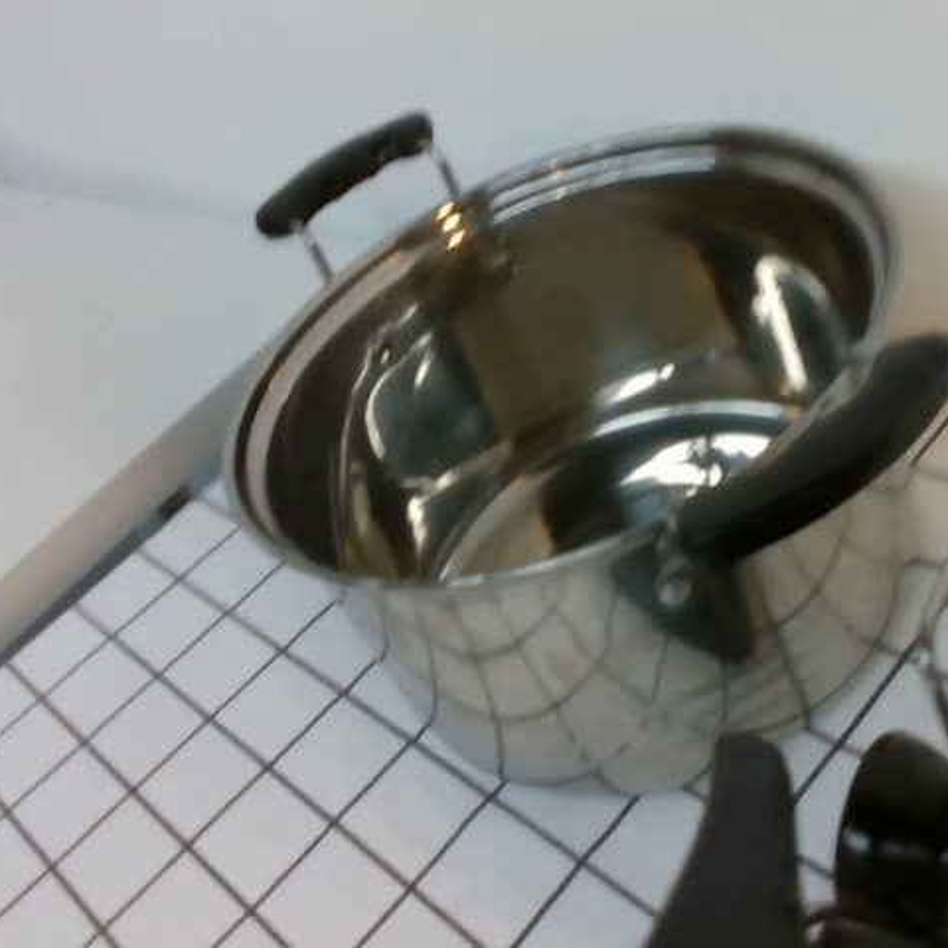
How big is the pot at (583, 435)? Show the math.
Actual size: about 23.8 cm
Opposite edges: (243, 405), (903, 489)
Size in pixels = sqrt((903 - 243)^2 + (489 - 405)^2) = 665 px
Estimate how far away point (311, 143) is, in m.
0.750
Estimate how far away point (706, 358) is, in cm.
52.6
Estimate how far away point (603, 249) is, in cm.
51.4
